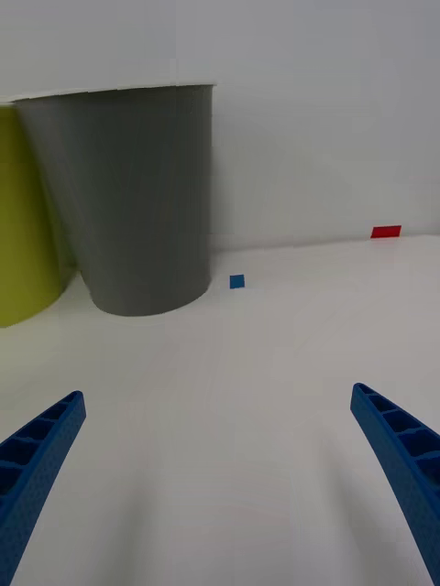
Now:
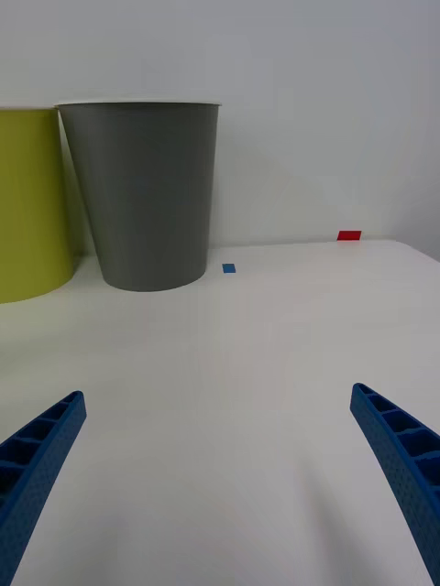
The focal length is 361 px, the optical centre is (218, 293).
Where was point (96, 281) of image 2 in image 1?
[85, 302]
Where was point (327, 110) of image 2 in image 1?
[356, 81]
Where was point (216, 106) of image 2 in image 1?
[210, 87]
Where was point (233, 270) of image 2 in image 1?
[241, 284]
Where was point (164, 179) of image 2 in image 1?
[146, 184]
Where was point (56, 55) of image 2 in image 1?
[27, 38]
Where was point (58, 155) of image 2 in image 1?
[30, 159]
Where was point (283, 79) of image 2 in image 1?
[299, 46]
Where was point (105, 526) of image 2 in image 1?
out of view
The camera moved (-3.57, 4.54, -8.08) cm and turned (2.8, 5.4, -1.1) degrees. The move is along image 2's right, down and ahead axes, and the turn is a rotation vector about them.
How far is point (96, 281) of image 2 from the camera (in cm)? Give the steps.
Same point in image 1: (85, 302)
Lens distortion: small
Corrected for the turn = (85, 302) rotated by (-2.8, -5.4, 1.1) degrees = (44, 317)
Parallax in x = 44 - 96 = -52 px
Pixels from centre = 44 - 218 = -174 px
Depth = (focal length · move right - pixels from centre · move ahead) / parallax = (361 · (-3.57) - (-174) · (-8.08)) / (-52) = (-1288.77 - 1405.92) / (-52) = -2694.69 / (-52) = 51.8 cm
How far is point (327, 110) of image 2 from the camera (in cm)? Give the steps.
Same point in image 1: (356, 81)
Lens distortion: small
Corrected for the turn = (356, 81) rotated by (-2.8, -5.4, 1.1) degrees = (319, 112)
Parallax in x = 319 - 327 = -8 px, too small to triangulate
Depth by eye ≈ 57.1 cm
